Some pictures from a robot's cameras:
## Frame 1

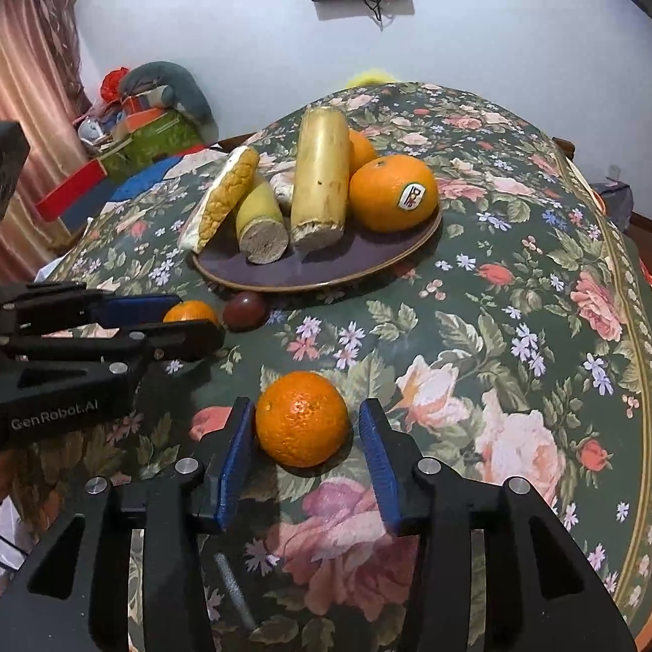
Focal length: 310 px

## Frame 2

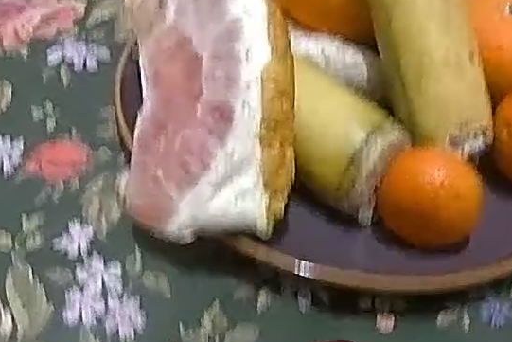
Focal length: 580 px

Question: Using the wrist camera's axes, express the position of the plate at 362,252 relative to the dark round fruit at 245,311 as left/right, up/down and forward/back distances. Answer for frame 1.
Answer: Right by 0.071 meters, up by 0.041 meters, forward by 0.030 meters.

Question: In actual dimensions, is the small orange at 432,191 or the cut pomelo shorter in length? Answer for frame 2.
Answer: The small orange.

